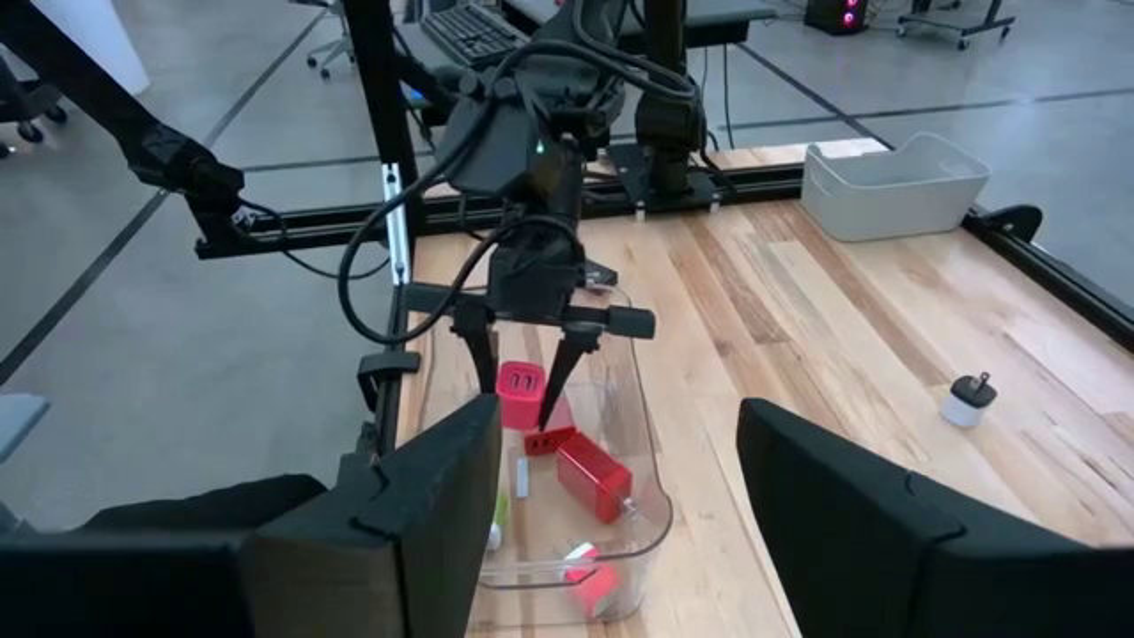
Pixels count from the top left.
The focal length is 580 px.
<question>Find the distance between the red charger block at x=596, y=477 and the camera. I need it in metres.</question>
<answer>Approximately 0.425 m.</answer>
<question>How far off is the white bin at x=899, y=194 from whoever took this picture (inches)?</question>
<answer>About 27.6 in from the camera.</answer>
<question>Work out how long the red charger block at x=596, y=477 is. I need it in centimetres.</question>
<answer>It's 6.2 cm long.</answer>
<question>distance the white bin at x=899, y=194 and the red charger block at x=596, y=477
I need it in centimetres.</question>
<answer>Roughly 54.7 cm in a straight line.</answer>
